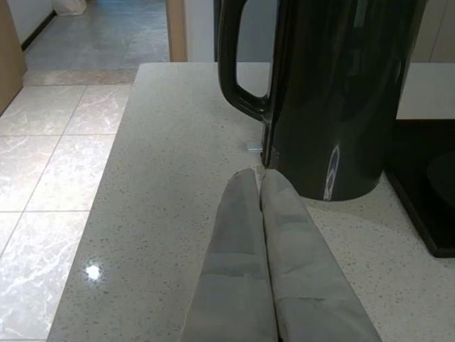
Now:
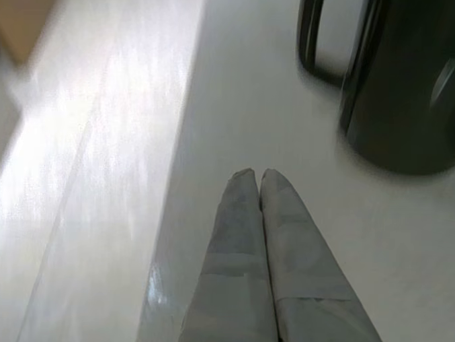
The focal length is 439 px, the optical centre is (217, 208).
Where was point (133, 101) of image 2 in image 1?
[62, 209]
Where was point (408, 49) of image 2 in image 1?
[313, 60]
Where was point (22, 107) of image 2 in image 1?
out of view
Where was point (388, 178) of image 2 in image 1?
[310, 201]
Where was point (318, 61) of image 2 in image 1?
[237, 88]
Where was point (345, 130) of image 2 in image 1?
[266, 161]
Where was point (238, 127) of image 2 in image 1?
[165, 165]
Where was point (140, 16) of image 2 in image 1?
[75, 136]
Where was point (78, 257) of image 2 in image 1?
out of view
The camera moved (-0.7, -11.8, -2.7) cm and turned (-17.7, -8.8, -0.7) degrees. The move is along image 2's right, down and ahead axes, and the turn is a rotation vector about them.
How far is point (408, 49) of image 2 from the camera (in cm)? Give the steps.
In image 1: (313, 60)
Lens distortion: small
Without the rotation = (313, 60) rotated by (17.7, 8.8, 0.7) degrees = (416, -127)
Shift in y = -127 - 49 = -176 px
Pixels from centre = -127 - 208 = -335 px
Depth = (focal length * move down - pixels from centre * move ahead) / shift = (439 * (-11.8) - (-335) * (-2.7)) / (-176) = (-5180.2 - 904.5) / (-176) = -6084.7 / (-176) = 34.6 cm
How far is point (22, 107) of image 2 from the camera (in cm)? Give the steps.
In image 1: out of view, so can't triangulate
Depth ~ 190.8 cm
